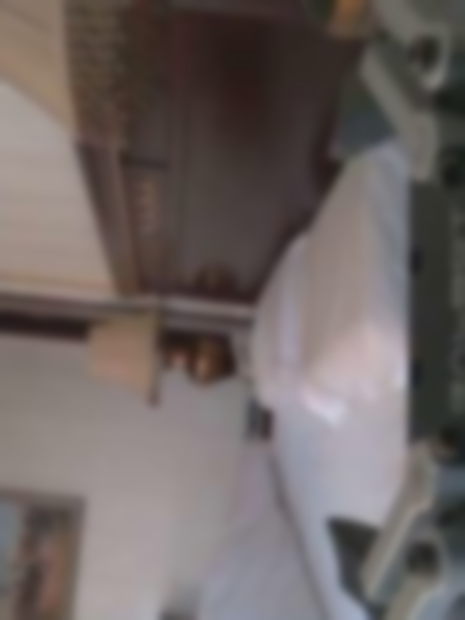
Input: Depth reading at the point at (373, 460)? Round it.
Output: 135 centimeters.
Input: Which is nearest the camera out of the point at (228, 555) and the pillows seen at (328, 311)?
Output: It looks like the pillows seen at (328, 311) is nearer.
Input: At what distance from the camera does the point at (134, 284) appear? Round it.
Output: I'd say 265 centimeters.
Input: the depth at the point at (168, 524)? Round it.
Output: 432 centimeters from the camera.
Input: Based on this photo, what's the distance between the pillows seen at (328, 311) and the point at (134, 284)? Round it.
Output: I get 141 centimeters.
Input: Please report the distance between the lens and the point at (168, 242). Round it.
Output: 219 centimeters.
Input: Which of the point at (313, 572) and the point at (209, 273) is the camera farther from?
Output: The point at (209, 273) is further.
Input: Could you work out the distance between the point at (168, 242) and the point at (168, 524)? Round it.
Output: approx 258 centimeters
